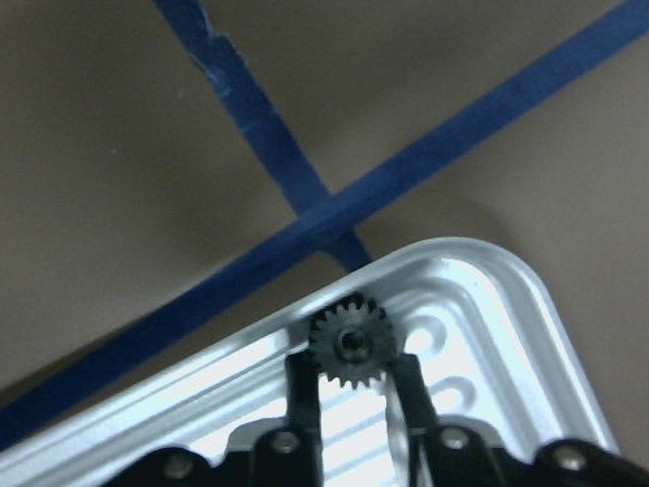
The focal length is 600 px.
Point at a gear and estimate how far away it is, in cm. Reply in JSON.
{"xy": [351, 333], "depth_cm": 15.3}
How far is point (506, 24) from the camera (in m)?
0.147
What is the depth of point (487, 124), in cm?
15.2
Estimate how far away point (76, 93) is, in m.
0.143
